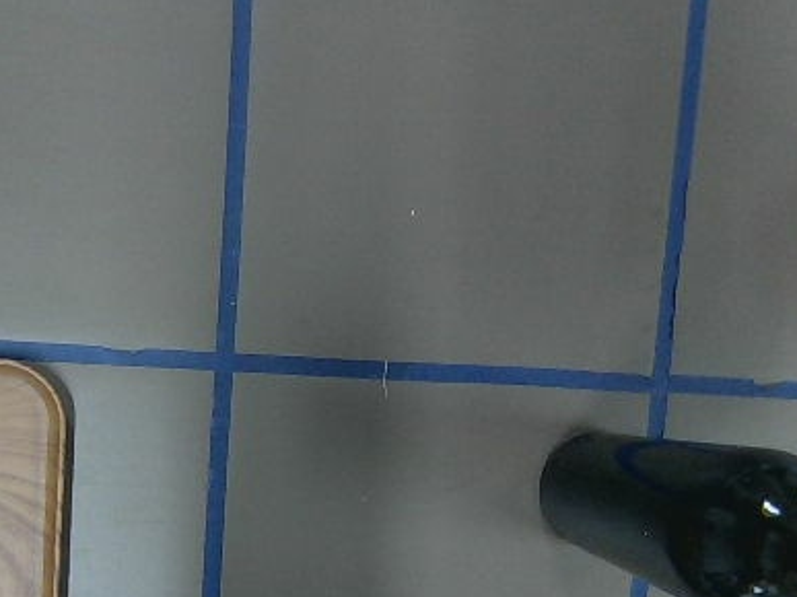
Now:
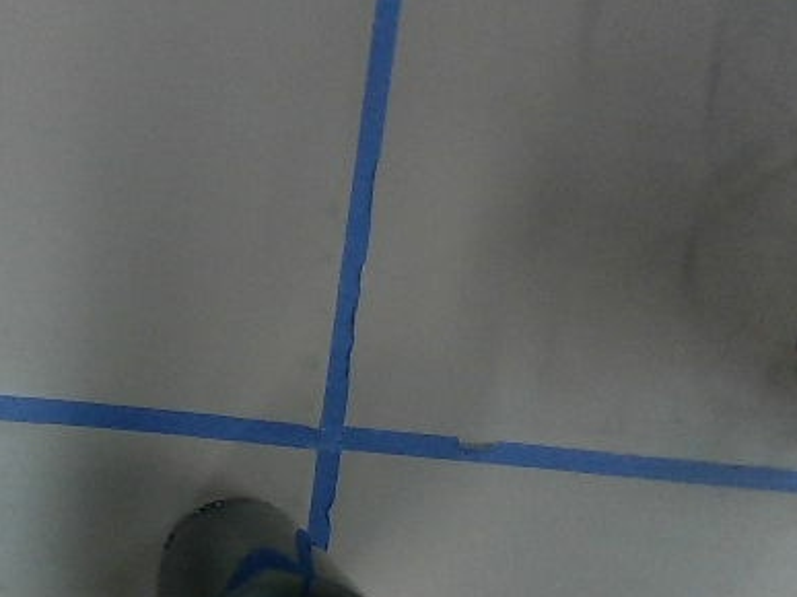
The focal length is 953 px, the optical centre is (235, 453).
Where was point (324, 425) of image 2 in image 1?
[655, 374]
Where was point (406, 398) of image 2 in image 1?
[714, 351]
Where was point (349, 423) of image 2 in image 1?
[673, 371]
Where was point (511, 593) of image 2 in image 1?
hidden
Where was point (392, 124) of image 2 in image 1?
[698, 150]
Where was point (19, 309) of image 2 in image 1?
[435, 299]
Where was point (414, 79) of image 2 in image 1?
[714, 116]
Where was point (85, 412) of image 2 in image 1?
[482, 372]
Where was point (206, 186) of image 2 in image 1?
[567, 202]
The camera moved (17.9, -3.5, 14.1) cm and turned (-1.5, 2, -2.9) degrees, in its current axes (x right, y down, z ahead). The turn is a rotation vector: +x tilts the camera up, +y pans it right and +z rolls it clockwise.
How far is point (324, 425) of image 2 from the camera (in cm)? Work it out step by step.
Match in image 1: (655, 374)
Lens distortion: small
Without the rotation = (655, 374) rotated by (1.5, -2, 2.9) degrees = (621, 370)
Disparity in x = 621 - 324 = 297 px
Pixels from centre = 621 - 235 = 386 px
Depth = (focal length × move right - pixels from centre × move ahead) / disparity = (953 × 17.9 - 386 × 14.1) / 297 = (17058.7 - 5442.6) / 297 = 11616.1 / 297 = 39.1 cm
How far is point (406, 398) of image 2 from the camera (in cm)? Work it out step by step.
Match in image 1: (714, 351)
Lens distortion: small
Without the rotation = (714, 351) rotated by (1.5, -2, 2.9) degrees = (679, 351)
Disparity in x = 679 - 406 = 273 px
Pixels from centre = 679 - 235 = 444 px
Depth = (focal length × move right - pixels from centre × move ahead) / disparity = (953 × 17.9 - 444 × 14.1) / 273 = (17058.7 - 6260.4) / 273 = 10798.3 / 273 = 39.6 cm
